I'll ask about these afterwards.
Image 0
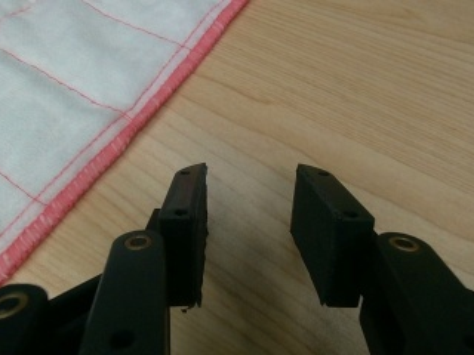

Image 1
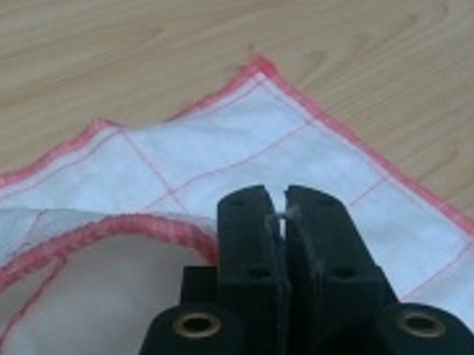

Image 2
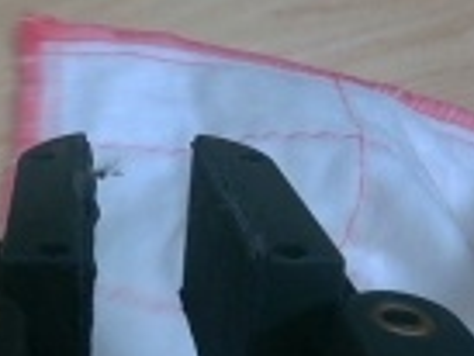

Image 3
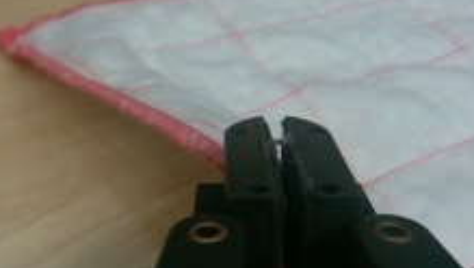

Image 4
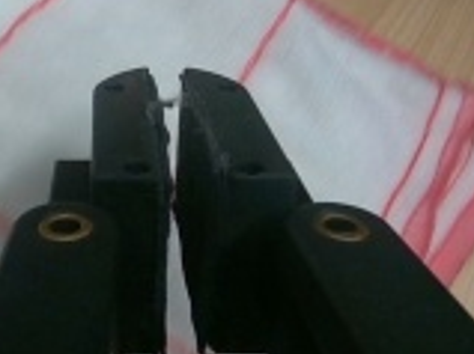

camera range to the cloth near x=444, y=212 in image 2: 21 cm.
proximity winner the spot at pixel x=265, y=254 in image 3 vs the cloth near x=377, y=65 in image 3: The spot at pixel x=265, y=254 in image 3.
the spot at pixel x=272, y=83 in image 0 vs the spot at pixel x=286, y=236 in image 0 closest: The spot at pixel x=286, y=236 in image 0.
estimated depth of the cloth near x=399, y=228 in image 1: 24 cm.
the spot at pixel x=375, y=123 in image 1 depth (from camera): 29 cm.
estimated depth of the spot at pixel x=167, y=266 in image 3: 6 cm.
